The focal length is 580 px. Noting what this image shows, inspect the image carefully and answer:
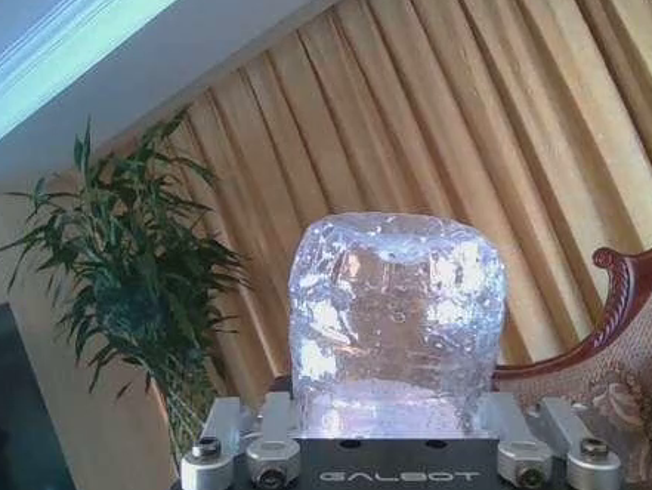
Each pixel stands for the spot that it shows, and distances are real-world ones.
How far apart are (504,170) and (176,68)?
1439 mm

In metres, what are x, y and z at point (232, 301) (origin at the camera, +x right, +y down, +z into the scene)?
(-0.465, 0.284, 2.945)

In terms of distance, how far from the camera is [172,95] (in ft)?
8.989

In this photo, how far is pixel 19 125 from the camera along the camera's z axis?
2.398 metres

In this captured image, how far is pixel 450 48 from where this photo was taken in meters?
2.356

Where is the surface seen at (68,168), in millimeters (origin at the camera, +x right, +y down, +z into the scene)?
(-1306, -392, 3004)

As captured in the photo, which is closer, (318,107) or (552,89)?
(552,89)

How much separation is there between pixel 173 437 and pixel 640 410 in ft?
5.252

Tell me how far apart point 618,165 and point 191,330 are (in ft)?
5.477

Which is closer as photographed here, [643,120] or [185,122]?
[643,120]

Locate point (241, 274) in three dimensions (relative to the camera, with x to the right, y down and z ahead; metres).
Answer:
(-0.414, 0.147, 2.901)

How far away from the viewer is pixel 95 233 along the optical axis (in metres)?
2.297

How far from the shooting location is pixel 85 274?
7.389 feet

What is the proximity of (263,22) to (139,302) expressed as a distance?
4.063ft

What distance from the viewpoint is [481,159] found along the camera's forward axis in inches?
91.69

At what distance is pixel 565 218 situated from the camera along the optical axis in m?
2.198

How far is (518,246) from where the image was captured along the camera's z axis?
2.287 meters

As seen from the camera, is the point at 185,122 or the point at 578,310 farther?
the point at 185,122

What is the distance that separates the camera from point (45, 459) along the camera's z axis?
2.303 m

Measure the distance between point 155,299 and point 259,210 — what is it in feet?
2.647

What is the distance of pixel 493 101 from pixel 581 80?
335mm
